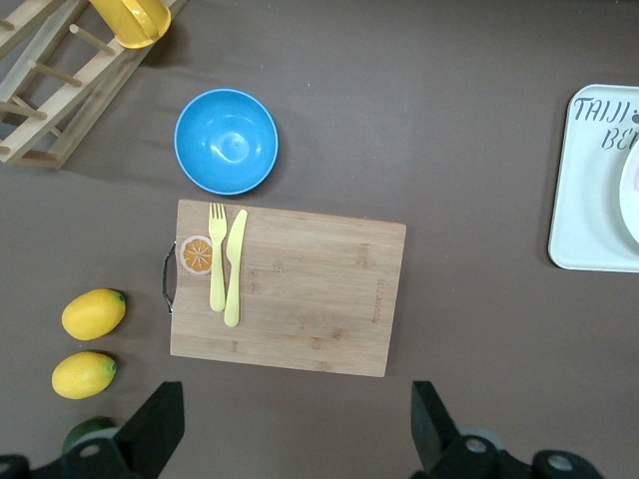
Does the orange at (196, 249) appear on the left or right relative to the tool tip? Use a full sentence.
Relative to the gripper, the orange at (196, 249) is on the left.
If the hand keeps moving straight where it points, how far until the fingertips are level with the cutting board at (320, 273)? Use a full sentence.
The remaining forward travel before the fingers are even with the cutting board at (320, 273) is 40 centimeters.
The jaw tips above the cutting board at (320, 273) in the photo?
No.
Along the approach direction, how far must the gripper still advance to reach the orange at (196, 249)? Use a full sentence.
Along the gripper's pointing direction, the orange at (196, 249) lies ahead of the fingertips by 40 centimeters.
